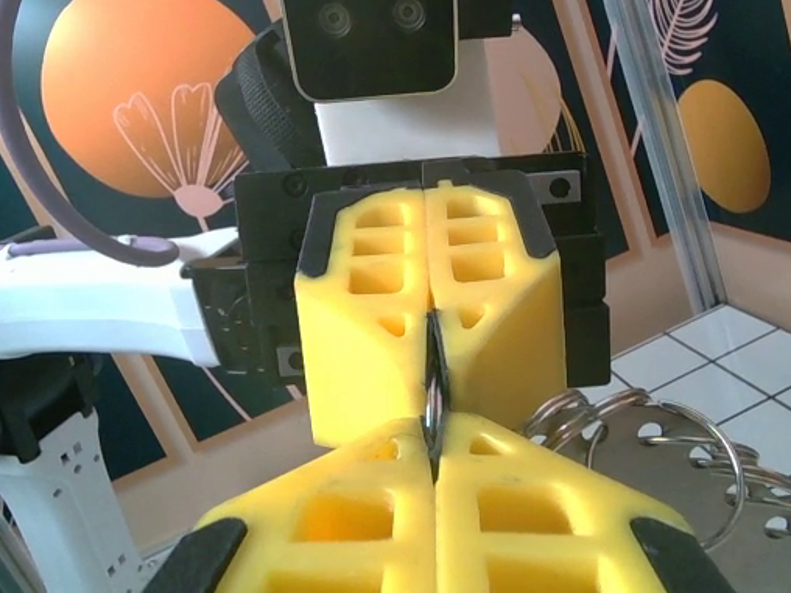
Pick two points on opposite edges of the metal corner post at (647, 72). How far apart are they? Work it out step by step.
Actual size ≈ 5.0 cm
Opposite edges: (626, 79), (663, 68)
Size in pixels = √((663 - 626)² + (79 - 68)²) = 39 px
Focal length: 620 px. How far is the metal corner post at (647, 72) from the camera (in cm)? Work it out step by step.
Depth = focal length · actual size / size in pixels = 620 · 5.0 / 39 = 79.5 cm
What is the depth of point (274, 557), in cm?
5.7
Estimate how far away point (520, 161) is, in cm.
18.1
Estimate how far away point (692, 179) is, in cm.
85.8
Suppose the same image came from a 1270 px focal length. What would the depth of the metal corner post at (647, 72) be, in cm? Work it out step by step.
Depth = focal length · actual size / size in pixels = 1270 · 5.0 / 39 = 162.8 cm
